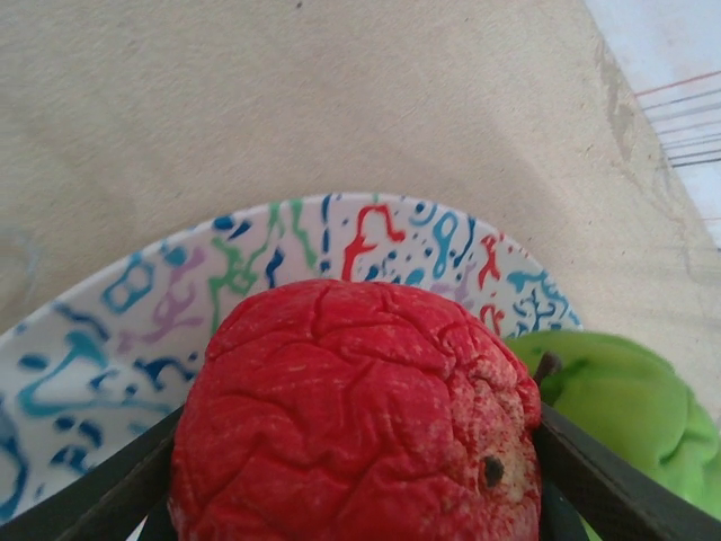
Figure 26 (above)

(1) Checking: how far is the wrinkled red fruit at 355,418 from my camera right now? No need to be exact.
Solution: 7 cm
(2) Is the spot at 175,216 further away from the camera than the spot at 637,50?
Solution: no
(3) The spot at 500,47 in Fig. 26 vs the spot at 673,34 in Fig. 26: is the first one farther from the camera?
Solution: no
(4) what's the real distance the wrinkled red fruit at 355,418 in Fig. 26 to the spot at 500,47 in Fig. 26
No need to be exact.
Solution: 15 cm
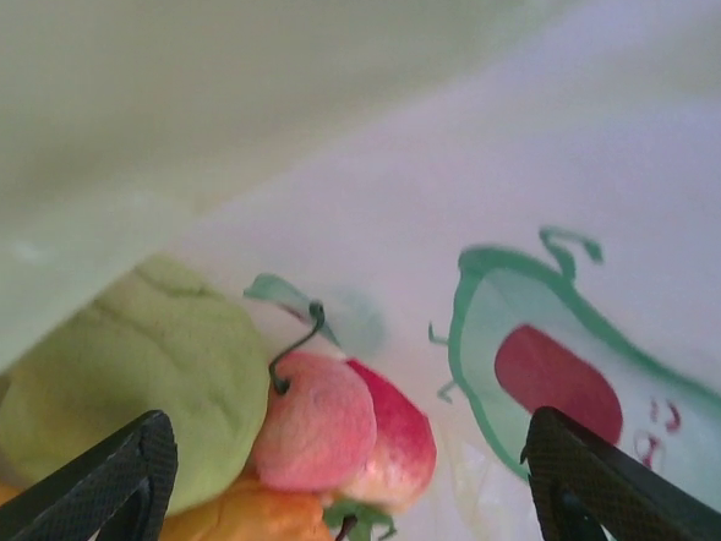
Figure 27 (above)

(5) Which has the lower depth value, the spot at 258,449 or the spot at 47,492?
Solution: the spot at 47,492
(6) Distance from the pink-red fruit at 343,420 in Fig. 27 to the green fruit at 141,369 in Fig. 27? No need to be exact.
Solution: 6 cm
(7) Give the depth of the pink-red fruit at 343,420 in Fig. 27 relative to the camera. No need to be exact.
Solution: 15 cm
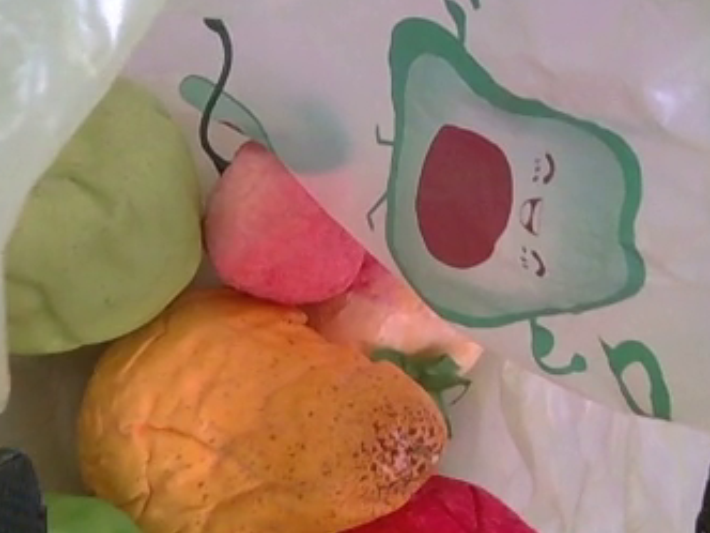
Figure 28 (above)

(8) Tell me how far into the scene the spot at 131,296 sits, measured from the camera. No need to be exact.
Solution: 18 cm
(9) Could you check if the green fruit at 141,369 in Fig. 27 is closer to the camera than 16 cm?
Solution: yes
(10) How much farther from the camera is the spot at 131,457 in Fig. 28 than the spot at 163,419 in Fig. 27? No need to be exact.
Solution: 8 cm
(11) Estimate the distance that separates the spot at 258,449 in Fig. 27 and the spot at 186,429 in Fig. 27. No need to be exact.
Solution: 3 cm
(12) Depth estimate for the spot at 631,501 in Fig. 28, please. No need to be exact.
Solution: 31 cm
